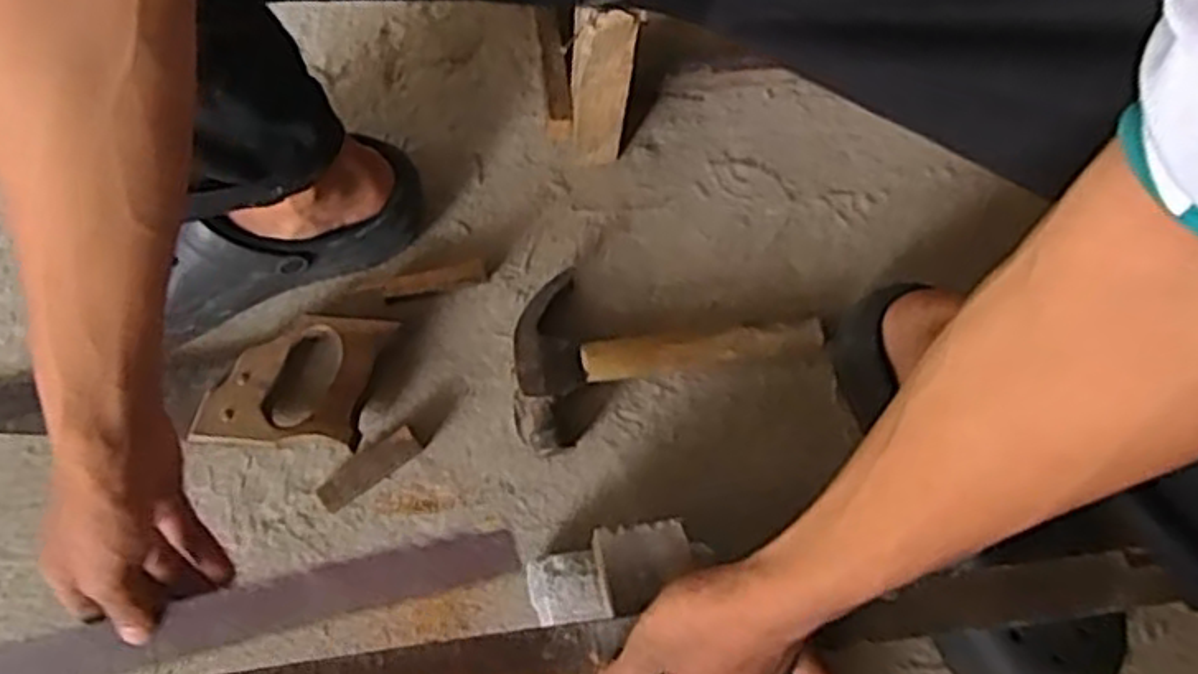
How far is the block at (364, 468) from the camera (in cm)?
65.9
